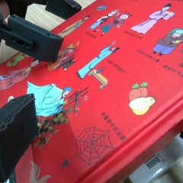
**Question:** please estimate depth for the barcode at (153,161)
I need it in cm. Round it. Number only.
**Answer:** 11

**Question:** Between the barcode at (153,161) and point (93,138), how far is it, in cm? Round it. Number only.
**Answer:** 6

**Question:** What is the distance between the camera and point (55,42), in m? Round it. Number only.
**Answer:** 0.12

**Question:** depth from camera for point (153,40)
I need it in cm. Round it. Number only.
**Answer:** 10

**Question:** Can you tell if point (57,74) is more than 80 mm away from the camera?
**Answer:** Yep

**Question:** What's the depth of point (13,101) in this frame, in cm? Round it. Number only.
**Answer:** 8

